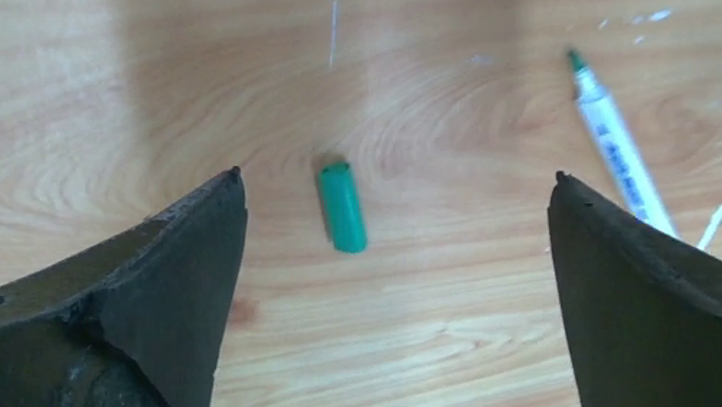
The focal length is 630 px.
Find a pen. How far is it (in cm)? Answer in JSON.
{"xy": [594, 101], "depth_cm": 24.1}
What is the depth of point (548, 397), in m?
0.275
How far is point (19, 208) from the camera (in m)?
0.191
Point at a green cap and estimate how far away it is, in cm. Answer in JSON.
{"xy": [340, 198], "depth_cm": 21.7}
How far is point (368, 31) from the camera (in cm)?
21.2
